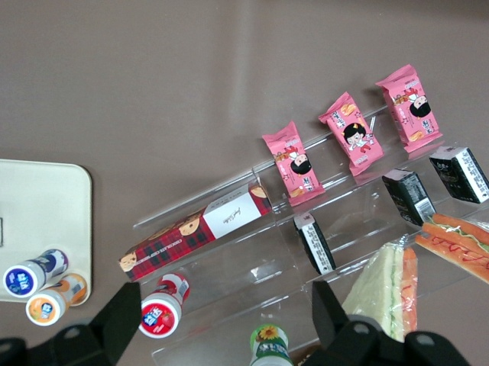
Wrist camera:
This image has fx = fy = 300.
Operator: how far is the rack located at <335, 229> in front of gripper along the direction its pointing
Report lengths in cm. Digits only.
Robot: 36.7
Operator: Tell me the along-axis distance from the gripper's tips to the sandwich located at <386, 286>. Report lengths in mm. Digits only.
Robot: 168
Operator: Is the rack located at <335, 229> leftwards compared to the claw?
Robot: No
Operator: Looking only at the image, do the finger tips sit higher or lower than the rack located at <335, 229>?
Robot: Lower
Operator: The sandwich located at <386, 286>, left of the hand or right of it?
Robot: right
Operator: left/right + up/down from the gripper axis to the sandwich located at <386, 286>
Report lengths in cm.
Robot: 16.6 right and 8.6 down
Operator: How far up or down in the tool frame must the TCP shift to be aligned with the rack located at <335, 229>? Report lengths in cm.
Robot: 7.6 down
